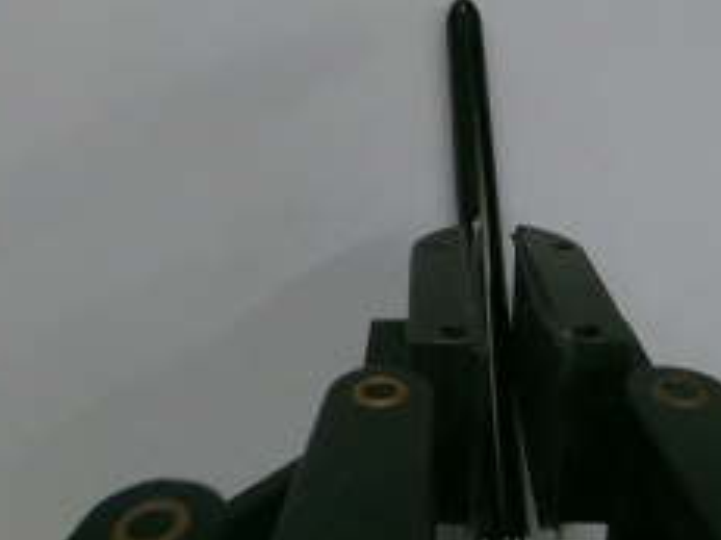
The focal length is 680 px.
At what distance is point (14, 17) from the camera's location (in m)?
0.143

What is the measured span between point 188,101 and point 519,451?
90 millimetres

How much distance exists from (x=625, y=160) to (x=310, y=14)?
0.071m

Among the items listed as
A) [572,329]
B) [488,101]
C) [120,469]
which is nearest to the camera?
[572,329]

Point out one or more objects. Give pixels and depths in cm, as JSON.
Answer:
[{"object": "pen", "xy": [469, 107], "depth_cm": 12.6}]

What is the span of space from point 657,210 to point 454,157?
0.127 feet

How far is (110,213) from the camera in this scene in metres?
0.124

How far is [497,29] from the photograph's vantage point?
138 mm

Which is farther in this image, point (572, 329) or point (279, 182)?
point (279, 182)

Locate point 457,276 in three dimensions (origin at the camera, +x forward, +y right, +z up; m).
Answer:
(0.083, 0.012, -0.001)

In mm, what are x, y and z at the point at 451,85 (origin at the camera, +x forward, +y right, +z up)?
(132, 18, 36)

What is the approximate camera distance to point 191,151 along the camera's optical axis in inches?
5.06

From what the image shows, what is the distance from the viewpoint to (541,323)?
77 mm

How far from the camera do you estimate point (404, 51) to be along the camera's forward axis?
0.136 meters

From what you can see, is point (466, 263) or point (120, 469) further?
point (120, 469)

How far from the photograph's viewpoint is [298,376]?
0.111 metres

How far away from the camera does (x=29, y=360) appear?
114 mm

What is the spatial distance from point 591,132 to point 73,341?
3.92 inches
